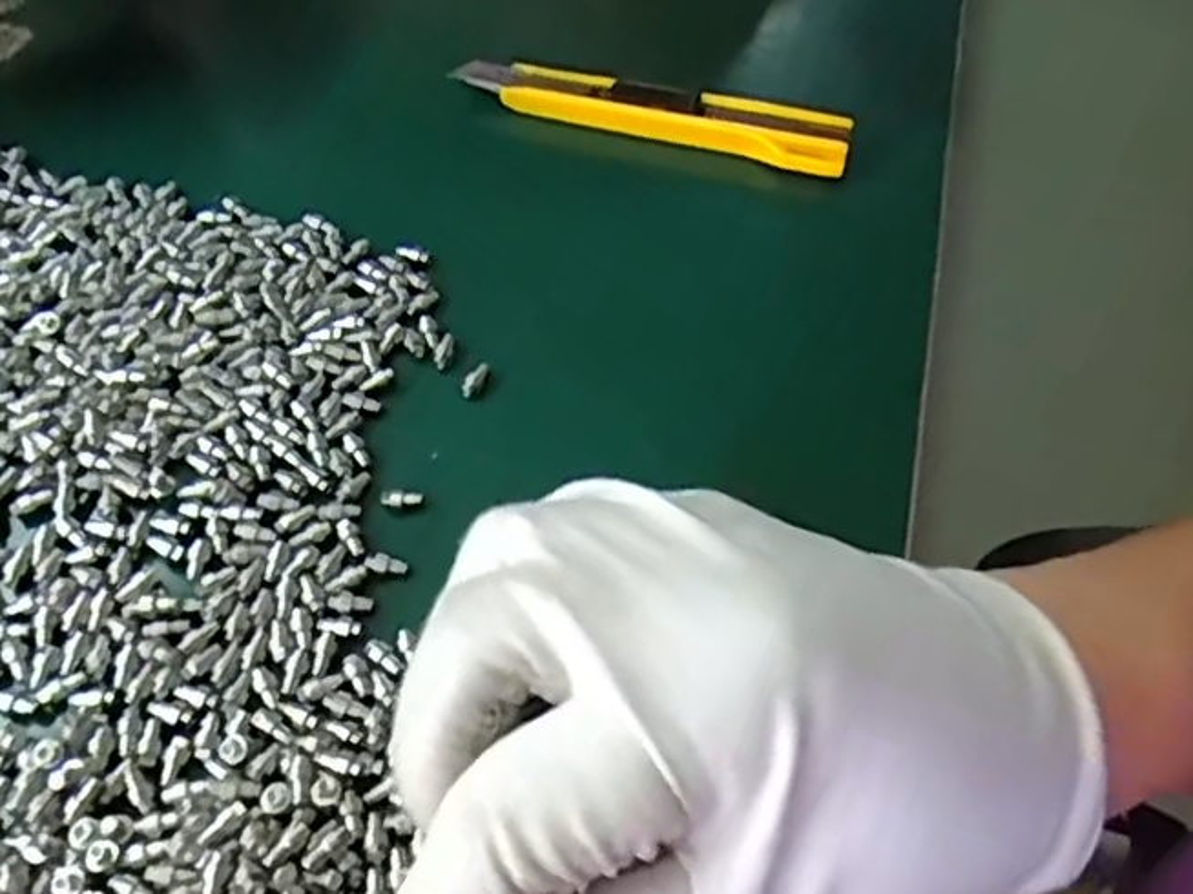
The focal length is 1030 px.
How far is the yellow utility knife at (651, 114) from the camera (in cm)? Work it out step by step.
Opposite edges: (453, 70), (850, 149)
Actual size across the line of sight ≈ 13.1 cm
Apparent size = √((850 − 453)² + (149 − 70)²) = 405 px
Distance = focal length × actual size ÷ apparent size = 1030 × 13.1 ÷ 405 = 33.3 cm
